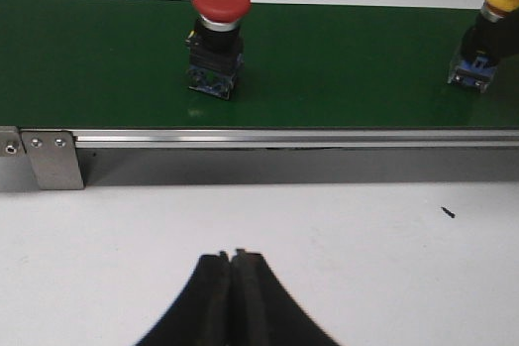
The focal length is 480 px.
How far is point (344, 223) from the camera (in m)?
0.392
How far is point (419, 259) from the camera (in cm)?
37.9
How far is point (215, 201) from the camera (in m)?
0.391
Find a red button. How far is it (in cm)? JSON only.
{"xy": [221, 2], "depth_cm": 30.9}
